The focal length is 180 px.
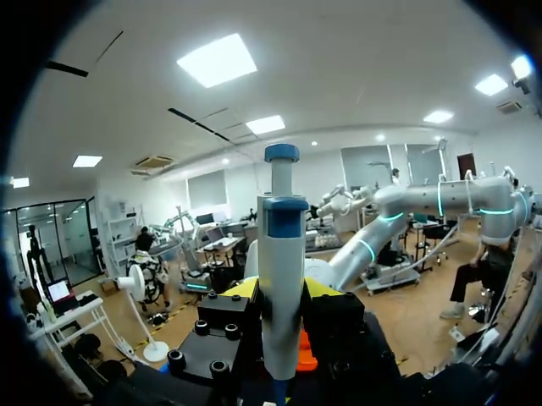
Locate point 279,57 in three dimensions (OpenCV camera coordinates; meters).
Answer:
(-0.004, -1.473, 1.247)

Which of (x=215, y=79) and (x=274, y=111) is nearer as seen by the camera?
(x=215, y=79)

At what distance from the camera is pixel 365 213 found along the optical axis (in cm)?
445.4

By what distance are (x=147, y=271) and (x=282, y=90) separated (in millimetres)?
2681

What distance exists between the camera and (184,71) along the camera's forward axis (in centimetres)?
111.8

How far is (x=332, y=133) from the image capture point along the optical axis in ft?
11.40

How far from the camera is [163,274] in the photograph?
5.813 feet

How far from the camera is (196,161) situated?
385.7 centimetres

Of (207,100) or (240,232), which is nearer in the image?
(207,100)

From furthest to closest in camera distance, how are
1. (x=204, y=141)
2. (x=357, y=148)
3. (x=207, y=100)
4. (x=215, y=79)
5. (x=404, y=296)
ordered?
(x=357, y=148) > (x=204, y=141) > (x=207, y=100) > (x=404, y=296) > (x=215, y=79)

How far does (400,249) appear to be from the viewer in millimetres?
2014

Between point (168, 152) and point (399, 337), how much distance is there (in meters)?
4.53

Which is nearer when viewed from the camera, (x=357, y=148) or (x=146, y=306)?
(x=146, y=306)

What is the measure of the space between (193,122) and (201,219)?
377.6 cm

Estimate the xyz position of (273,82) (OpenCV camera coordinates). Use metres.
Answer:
(-0.073, -1.492, 1.679)

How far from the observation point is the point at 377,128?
10.476 ft

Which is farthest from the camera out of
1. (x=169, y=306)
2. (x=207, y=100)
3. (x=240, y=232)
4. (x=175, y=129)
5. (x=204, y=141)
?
(x=240, y=232)

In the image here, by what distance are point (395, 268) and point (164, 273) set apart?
111.08 inches

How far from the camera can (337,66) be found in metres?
1.40

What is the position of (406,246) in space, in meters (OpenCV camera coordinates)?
(2.473, 0.675, 2.813)

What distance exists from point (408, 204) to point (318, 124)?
3.24m

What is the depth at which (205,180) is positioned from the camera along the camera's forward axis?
5497mm

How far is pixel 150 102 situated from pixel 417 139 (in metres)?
6.17
